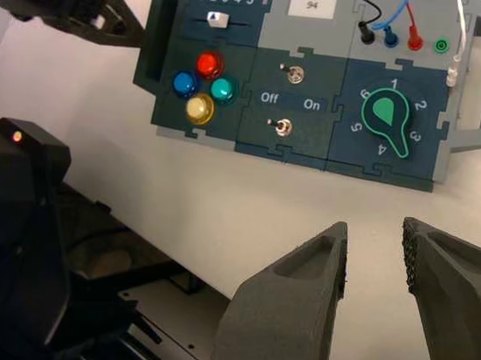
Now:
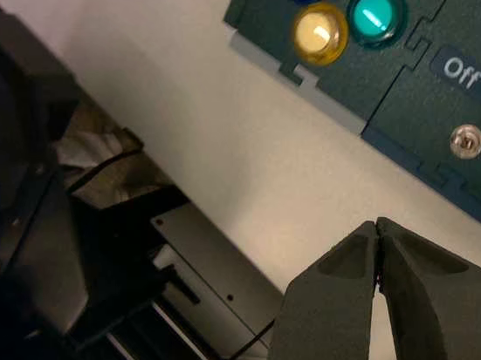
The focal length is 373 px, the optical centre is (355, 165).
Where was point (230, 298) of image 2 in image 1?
[190, 347]
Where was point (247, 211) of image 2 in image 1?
[190, 234]
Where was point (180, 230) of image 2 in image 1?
[144, 300]
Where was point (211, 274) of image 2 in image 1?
[173, 329]
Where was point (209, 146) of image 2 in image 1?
[160, 195]
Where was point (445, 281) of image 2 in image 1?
on the gripper
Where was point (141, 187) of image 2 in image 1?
[110, 268]
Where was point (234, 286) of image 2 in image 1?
[194, 337]
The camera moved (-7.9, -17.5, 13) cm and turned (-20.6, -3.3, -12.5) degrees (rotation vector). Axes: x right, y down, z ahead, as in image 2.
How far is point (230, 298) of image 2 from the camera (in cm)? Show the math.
Same point in image 1: (190, 347)
Lens distortion: small
Without the rotation = (190, 347) rotated by (20.6, 3.3, 12.5) degrees = (210, 167)
Disparity in y = 167 - 298 = -131 px
Pixels from centre = 167 - 165 = 2 px
Depth = (focal length × move down - pixels from centre × move ahead) / disparity = (373 × (-17.5) - 2 × 13) / (-131) = (-6527.5 - 26) / (-131) = -6553.5 / (-131) = 50.0 cm
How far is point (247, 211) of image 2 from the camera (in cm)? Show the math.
Same point in image 1: (190, 234)
Lens distortion: small
Without the rotation = (190, 234) rotated by (20.6, 3.3, 12.5) degrees = (217, 64)
Disparity in y = 64 - 211 = -147 px
Pixels from centre = 64 - 165 = -101 px
Depth = (focal length × move down - pixels from centre × move ahead) / disparity = (373 × (-17.5) - (-101) × 13) / (-147) = (-6527.5 - (-1313)) / (-147) = -5214.5 / (-147) = 35.5 cm
